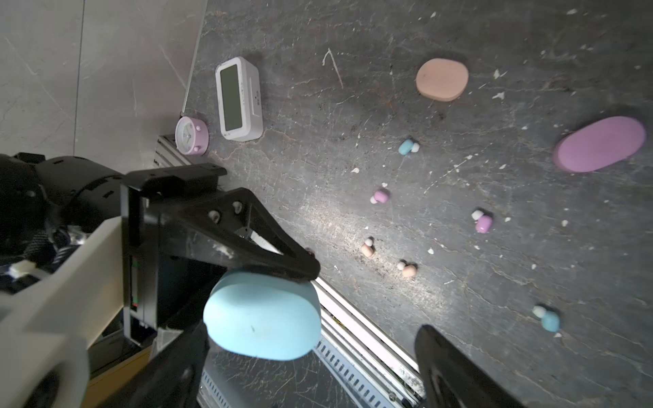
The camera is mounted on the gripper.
required lateral move for the blue case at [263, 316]: left
the blue case camera range: 4.3 in
